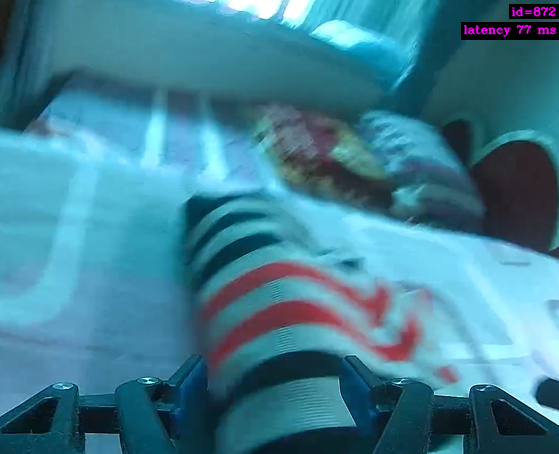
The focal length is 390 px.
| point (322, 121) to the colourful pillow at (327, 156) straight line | 0.35 m |
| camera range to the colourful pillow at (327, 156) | 1.34 m |
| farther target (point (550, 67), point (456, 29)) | point (456, 29) |
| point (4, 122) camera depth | 1.35 m |
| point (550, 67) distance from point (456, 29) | 0.55 m |
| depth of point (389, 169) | 1.56 m |
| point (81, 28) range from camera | 1.37 m |
